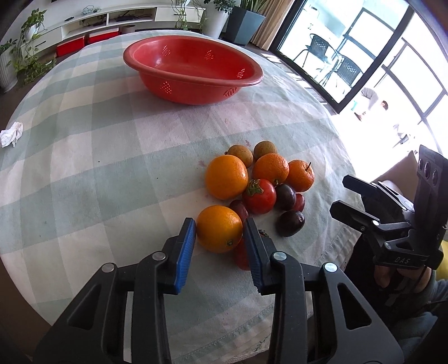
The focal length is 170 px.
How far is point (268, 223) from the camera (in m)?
0.169
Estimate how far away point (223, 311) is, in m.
0.114
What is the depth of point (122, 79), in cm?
21.4
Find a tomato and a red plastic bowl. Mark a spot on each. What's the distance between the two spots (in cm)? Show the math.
Tomato: at (259, 196), depth ≈ 15.0 cm
Red plastic bowl: at (181, 69), depth ≈ 25.8 cm
Offset in the image plane ≈ 23.4 cm
Depth offset = 25.8 - 15.0 = 10.8 cm
Straight-line distance = √(offset in the image plane² + depth offset²) = √(23.4² + 10.8²) = 25.8 cm
